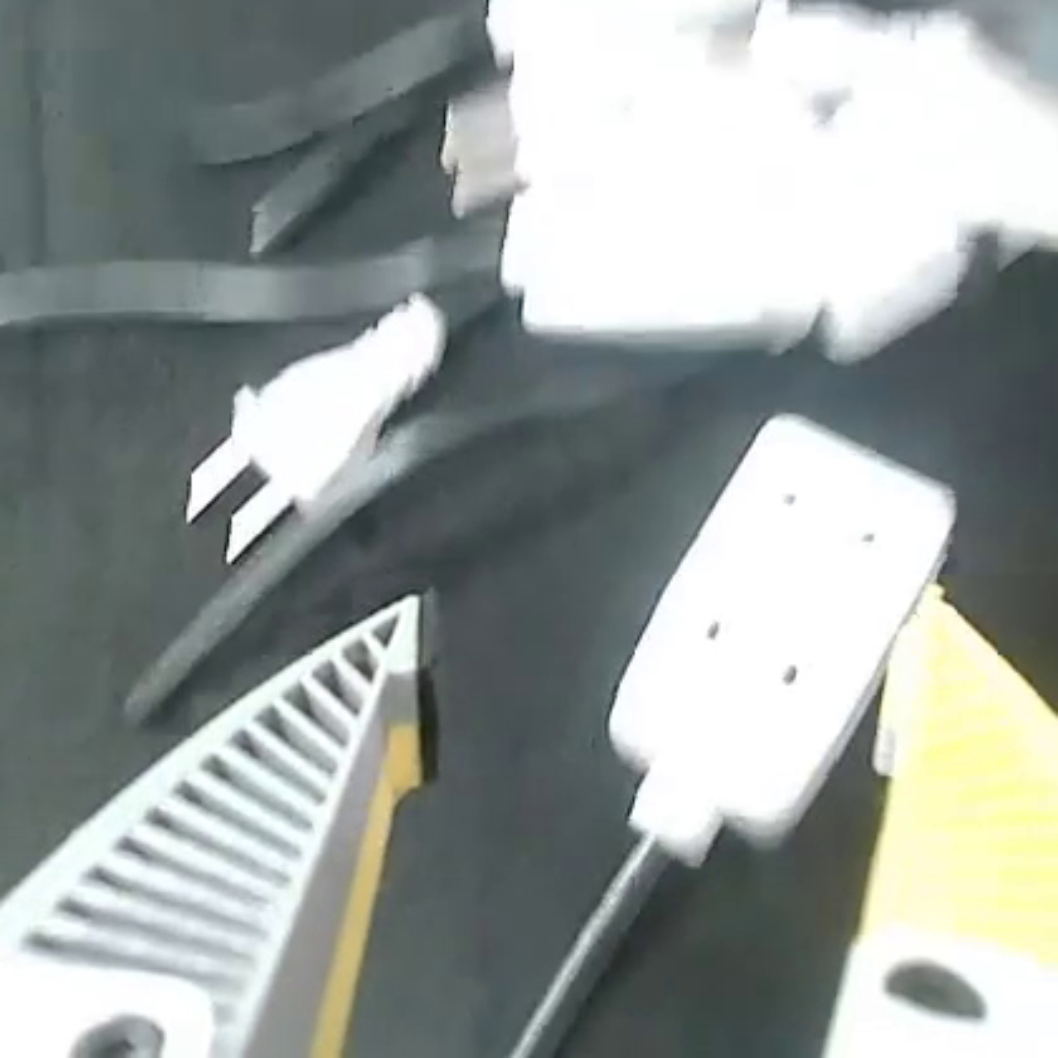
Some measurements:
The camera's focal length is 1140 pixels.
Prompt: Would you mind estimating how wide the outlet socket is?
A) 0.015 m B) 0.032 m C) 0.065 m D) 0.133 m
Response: B

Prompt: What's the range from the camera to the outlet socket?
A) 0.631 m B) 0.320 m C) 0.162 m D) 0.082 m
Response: C

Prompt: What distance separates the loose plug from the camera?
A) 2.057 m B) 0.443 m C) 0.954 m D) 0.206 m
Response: D

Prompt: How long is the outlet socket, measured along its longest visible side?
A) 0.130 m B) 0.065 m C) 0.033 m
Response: B

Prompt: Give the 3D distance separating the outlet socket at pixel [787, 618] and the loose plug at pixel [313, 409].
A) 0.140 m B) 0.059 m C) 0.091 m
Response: C

